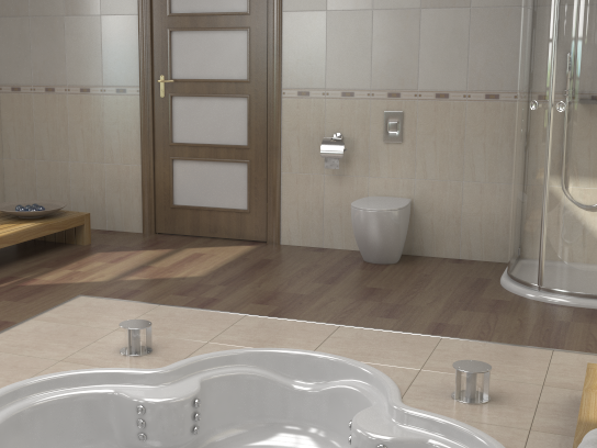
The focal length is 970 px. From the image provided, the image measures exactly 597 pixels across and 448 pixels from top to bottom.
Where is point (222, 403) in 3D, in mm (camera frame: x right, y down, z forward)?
(-341, 801, 4327)

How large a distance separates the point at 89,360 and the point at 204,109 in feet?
9.50

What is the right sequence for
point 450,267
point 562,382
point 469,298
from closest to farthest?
point 562,382, point 469,298, point 450,267

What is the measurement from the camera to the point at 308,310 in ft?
16.9

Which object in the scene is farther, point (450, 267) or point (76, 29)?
point (76, 29)

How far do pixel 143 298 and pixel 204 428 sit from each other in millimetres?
1232

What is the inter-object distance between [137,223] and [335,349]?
117 inches

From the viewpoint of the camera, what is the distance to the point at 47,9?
7004 mm

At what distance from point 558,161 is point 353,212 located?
1313mm

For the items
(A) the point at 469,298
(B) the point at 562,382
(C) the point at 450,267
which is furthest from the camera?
(C) the point at 450,267

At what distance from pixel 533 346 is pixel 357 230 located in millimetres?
1724

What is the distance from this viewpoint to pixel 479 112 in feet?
20.3

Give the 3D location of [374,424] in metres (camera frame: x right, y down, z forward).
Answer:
(0.29, 0.77, 3.77)

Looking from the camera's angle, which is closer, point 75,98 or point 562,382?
point 562,382

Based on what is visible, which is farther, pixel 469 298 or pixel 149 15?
pixel 149 15

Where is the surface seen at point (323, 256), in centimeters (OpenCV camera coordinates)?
(16, 21, 640)

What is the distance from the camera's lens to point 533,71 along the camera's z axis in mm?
5337

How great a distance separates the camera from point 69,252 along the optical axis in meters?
6.43

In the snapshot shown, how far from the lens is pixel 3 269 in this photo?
5919 millimetres

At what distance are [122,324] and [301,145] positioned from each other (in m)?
2.54

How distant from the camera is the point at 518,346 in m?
4.61

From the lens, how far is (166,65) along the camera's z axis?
680 cm

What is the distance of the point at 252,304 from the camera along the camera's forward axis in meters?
5.23
